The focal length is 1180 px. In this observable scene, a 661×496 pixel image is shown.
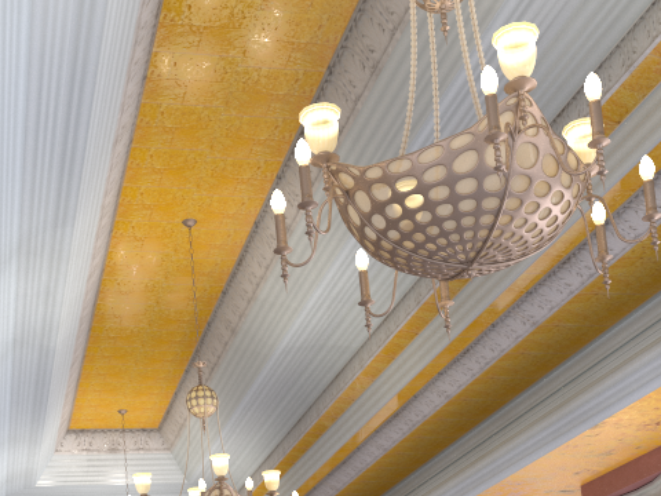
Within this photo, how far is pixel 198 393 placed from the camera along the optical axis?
723 centimetres

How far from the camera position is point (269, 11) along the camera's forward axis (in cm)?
596

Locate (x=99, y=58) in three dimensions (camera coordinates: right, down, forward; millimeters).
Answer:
(-956, -746, 5257)

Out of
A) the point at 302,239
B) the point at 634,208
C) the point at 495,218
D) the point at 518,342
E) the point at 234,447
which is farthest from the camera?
the point at 234,447

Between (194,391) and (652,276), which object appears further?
(194,391)

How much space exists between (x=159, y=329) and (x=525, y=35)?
21.4 ft

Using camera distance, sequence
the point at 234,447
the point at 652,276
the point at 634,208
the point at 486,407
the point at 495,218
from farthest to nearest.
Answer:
the point at 234,447 → the point at 486,407 → the point at 652,276 → the point at 634,208 → the point at 495,218

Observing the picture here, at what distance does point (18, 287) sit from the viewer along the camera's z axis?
7.13 metres

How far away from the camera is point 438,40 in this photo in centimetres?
564

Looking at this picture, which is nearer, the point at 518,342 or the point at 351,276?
the point at 518,342

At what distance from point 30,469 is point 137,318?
8.88ft

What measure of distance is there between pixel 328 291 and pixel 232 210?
0.78 metres

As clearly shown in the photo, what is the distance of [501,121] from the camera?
10.6ft

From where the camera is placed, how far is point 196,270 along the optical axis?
27.8ft

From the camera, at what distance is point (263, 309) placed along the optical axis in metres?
8.42

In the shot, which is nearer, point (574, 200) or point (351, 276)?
point (574, 200)

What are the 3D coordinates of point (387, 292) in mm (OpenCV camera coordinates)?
(352, 278, 7526)

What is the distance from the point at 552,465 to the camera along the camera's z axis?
745cm

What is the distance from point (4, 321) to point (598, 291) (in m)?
3.56

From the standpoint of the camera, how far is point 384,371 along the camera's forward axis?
811 centimetres

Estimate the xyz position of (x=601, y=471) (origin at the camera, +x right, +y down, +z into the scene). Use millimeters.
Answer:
(1783, 1432, 7756)

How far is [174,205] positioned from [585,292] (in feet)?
8.60

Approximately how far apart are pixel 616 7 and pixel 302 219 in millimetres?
2680
